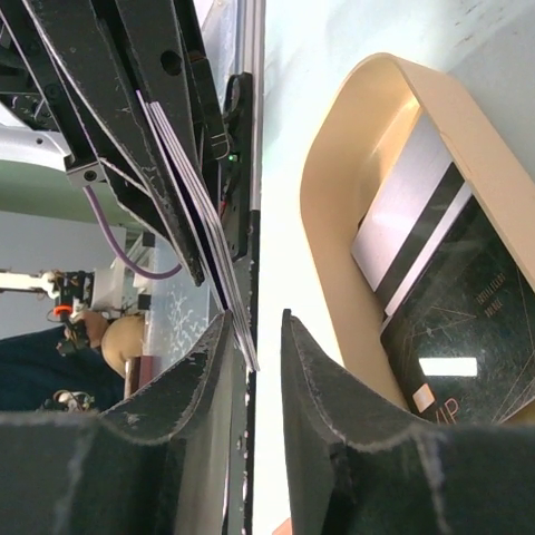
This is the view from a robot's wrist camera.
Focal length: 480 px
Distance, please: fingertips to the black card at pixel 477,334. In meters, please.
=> 0.087m
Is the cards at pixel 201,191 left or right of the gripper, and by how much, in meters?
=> 0.021m to the left
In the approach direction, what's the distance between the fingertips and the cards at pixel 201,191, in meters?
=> 0.055m
